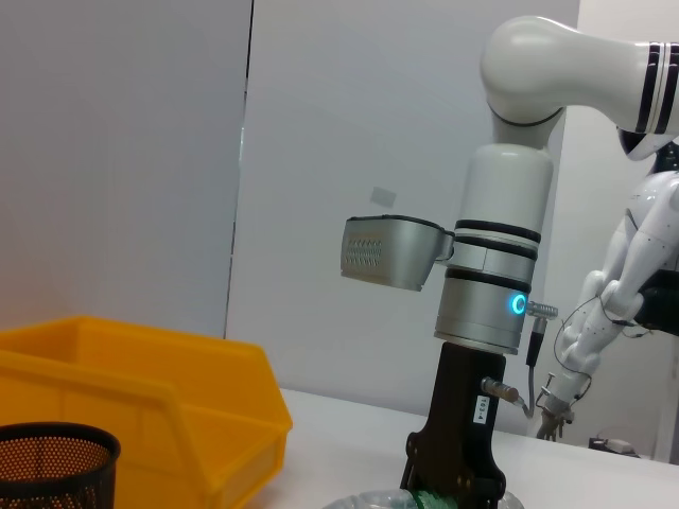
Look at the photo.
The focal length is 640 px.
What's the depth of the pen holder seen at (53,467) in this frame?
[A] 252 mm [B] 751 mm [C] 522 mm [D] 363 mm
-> [D]
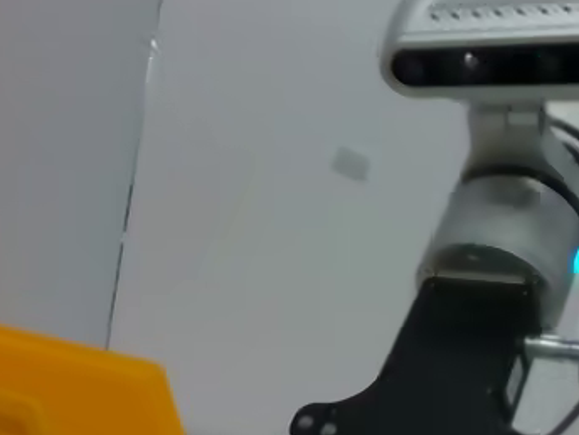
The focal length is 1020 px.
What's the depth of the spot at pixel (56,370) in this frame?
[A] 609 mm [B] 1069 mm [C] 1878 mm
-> [A]
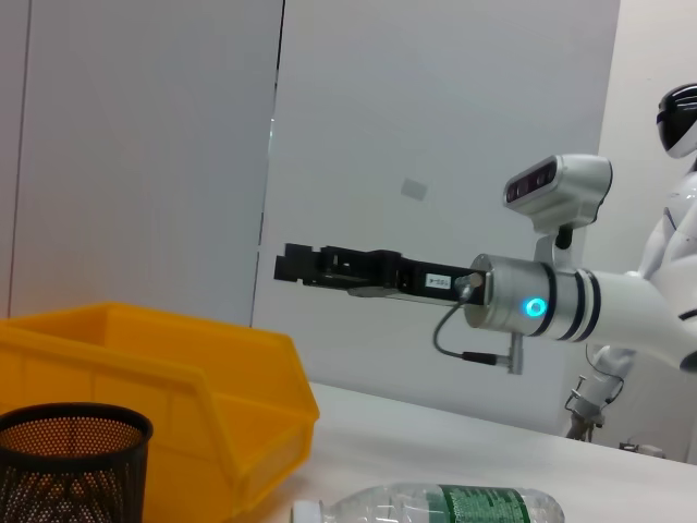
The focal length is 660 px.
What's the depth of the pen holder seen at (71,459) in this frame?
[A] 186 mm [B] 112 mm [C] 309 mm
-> [C]
